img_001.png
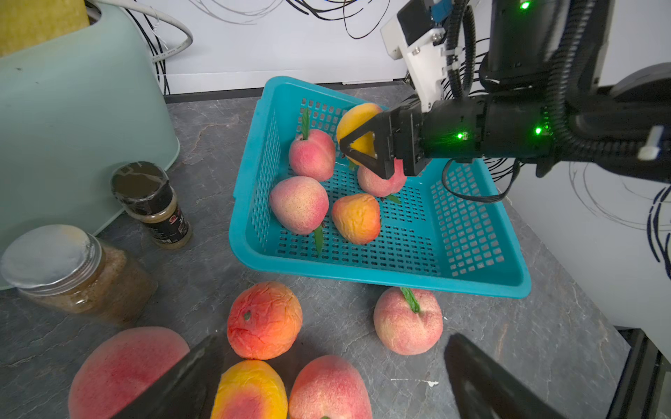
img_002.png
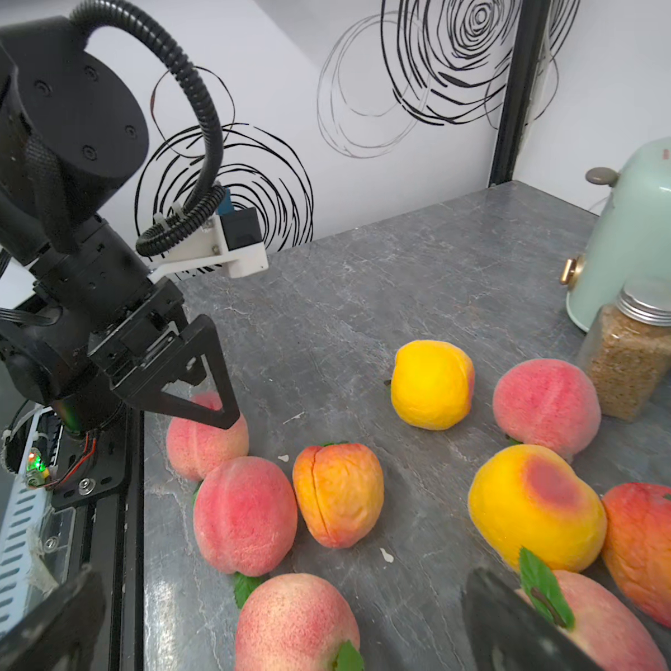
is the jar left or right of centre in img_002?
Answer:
Right.
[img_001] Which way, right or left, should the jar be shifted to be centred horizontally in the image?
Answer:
Right.
